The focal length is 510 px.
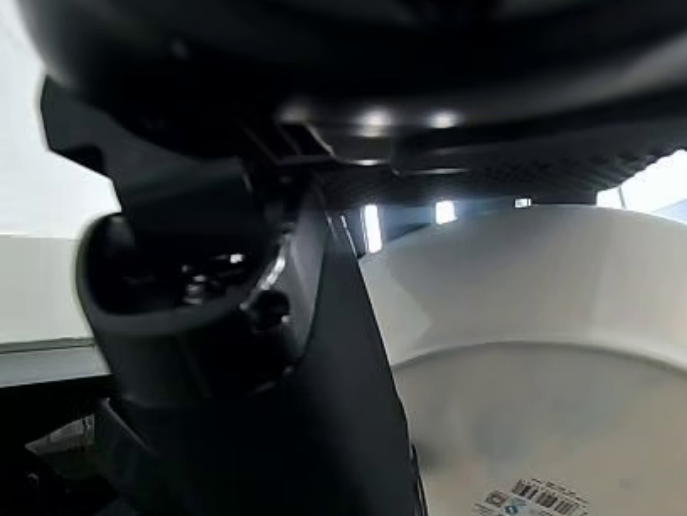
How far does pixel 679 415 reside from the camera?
0.276 ft

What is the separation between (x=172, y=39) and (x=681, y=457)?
0.110 m

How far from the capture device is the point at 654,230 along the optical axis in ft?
0.306

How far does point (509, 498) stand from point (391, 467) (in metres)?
0.063

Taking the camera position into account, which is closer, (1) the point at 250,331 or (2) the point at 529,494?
(1) the point at 250,331

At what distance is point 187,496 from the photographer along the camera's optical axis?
64 millimetres

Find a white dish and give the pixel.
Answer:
(637, 469)

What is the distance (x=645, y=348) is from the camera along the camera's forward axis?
0.080 m

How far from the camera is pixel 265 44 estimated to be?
49 millimetres

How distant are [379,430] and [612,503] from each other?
0.257 ft

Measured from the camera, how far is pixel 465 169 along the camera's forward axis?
64 mm

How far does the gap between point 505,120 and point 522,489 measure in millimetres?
96

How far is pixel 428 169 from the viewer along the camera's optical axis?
0.063 m

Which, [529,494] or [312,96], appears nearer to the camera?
[312,96]

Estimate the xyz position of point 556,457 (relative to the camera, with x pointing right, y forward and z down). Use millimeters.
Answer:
(47, 103, 44)

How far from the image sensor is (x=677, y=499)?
0.099 metres

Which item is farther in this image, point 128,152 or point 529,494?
point 529,494

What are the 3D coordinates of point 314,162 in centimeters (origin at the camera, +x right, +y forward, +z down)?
(-0.3, 6.0, -1.0)
